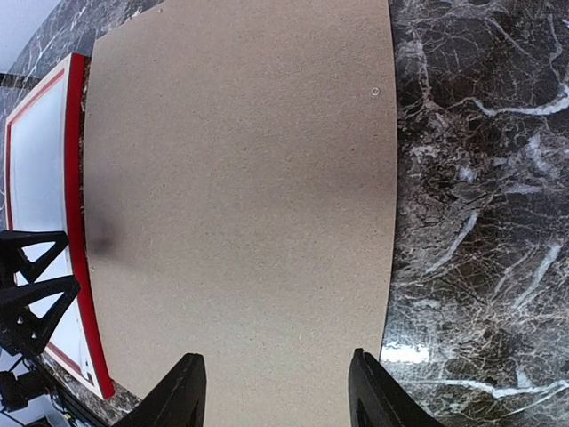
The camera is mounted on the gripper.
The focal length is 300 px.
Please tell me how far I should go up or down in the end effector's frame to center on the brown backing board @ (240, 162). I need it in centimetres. up: 3.4
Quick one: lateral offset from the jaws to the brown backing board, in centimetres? left: 2.4
